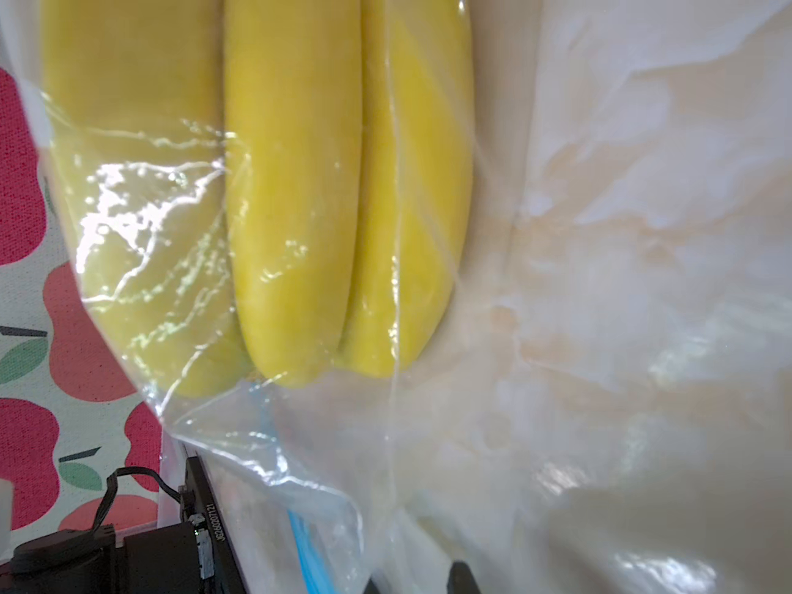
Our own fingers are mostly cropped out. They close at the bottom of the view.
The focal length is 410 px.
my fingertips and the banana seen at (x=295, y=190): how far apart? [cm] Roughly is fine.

9

